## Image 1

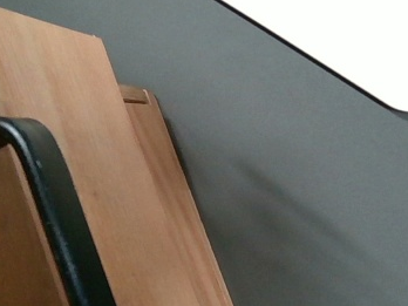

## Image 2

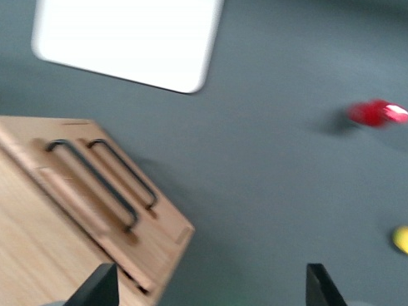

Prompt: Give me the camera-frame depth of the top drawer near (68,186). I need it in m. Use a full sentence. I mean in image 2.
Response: The depth at the top drawer near (68,186) is 0.43 m.

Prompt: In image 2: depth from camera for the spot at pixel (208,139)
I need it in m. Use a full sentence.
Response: The range from the camera to the spot at pixel (208,139) is 0.72 m.

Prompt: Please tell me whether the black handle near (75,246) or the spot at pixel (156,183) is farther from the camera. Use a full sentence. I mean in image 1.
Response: Of the black handle near (75,246) and the spot at pixel (156,183), the camera is farther from the spot at pixel (156,183).

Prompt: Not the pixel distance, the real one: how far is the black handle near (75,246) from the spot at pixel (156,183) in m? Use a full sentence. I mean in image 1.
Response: The segment joining the black handle near (75,246) and the spot at pixel (156,183) has a length of 0.23 m.

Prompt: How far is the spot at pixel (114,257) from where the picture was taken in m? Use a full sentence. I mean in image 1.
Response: In camera coordinates, the spot at pixel (114,257) has a depth of 0.21 m.

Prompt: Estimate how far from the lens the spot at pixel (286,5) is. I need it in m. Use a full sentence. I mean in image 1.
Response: From the lens, the spot at pixel (286,5) is about 0.38 m away.

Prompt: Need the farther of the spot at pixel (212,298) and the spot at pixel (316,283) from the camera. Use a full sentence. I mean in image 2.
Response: Of the two, the spot at pixel (212,298) and the spot at pixel (316,283), the farther is the spot at pixel (212,298).

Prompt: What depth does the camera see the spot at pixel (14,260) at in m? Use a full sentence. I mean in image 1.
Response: The range from the camera to the spot at pixel (14,260) is 0.15 m.

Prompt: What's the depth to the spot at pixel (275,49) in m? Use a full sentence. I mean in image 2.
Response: The z-distance from the camera to the spot at pixel (275,49) is 0.67 m.

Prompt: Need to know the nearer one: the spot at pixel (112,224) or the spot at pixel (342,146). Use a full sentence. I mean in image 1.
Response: Between the spot at pixel (342,146) and the spot at pixel (112,224), the nearer to the camera turns out to be the spot at pixel (112,224).

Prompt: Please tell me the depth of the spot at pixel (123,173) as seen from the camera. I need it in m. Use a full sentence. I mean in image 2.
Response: The distance from the camera to the spot at pixel (123,173) is 0.64 m.

